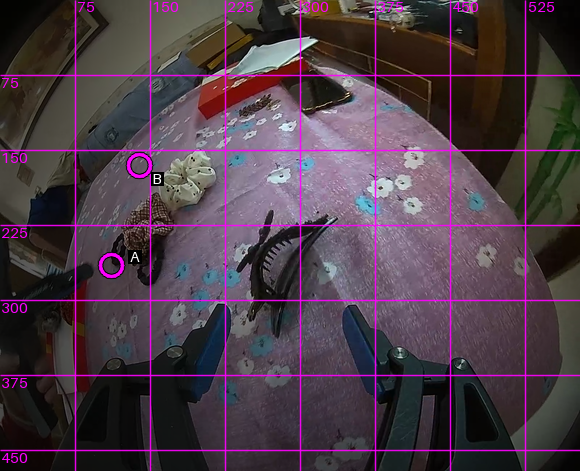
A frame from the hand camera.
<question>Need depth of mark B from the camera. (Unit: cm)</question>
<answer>43 cm</answer>
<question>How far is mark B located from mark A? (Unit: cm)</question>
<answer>27 cm</answer>
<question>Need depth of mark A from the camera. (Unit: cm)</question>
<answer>31 cm</answer>
